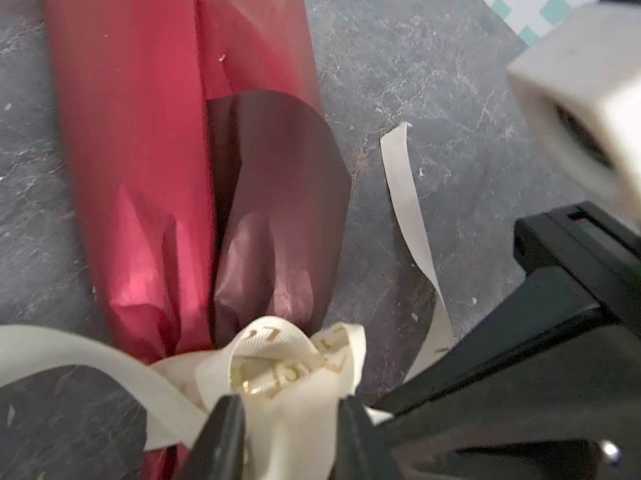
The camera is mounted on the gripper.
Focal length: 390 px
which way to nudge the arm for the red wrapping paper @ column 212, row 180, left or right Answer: Left
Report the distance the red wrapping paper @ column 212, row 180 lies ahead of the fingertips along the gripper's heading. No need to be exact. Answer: About 9 centimetres
